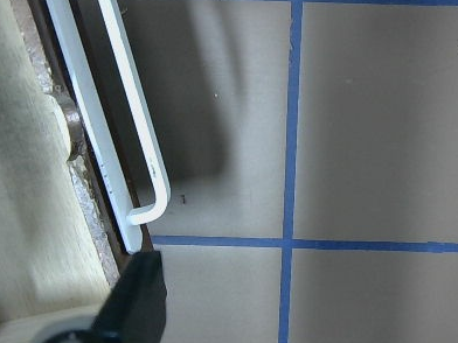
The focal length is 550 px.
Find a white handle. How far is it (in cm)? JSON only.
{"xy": [131, 218], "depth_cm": 35.2}
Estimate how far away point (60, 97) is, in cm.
31.5
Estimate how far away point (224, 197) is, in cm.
52.1
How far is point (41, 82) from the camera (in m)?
0.308
